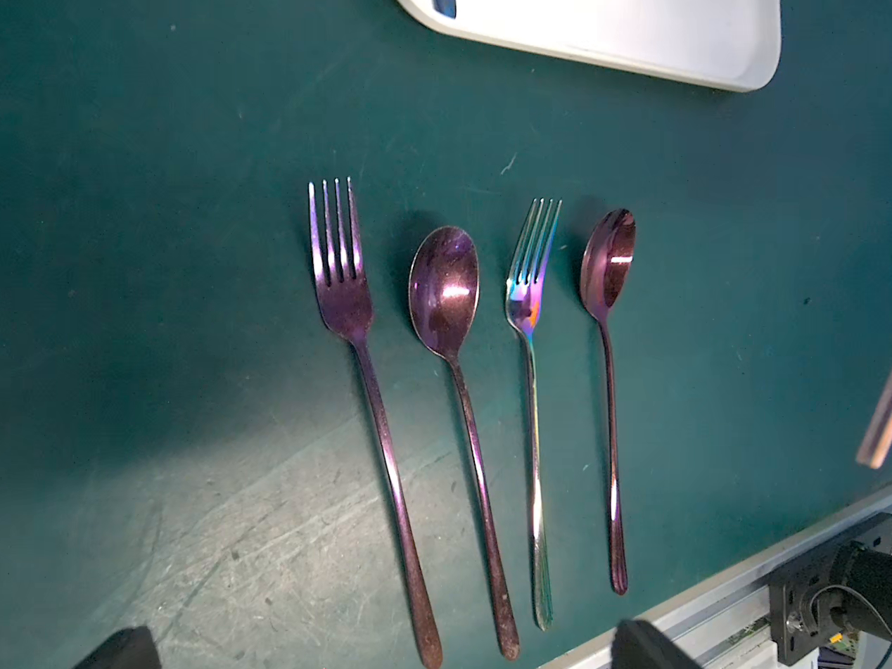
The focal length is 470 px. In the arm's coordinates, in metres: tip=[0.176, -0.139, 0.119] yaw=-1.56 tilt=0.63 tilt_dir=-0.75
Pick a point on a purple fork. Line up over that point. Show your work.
Purple fork: pixel (340, 276)
Spot straight below the gripper: (267, 473)
Offset right in the image ≈ 0.030 m
Offset up in the image ≈ 0.076 m
Image right, in the arm's axes = (cos(yaw), sin(yaw)) = (cos(-1.56), sin(-1.56)) = (0.011, -1.000)
Image up, in the arm's axes = (-sin(yaw), cos(yaw)) = (1.000, 0.011)
Move = offset right × image right + offset up × image up = 0.030 × (0.011, -1.000) + 0.076 × (1.000, 0.011) = (0.076, -0.029) m
New position = tip + move = (0.176, -0.139) + (0.076, -0.029) = (0.252, -0.168) m
Distance to move = √(0.076² + (-0.029)²) = 0.081 m
Lined up before moving (within 0.02 m)? 0.081 ≥ 0.02, so no
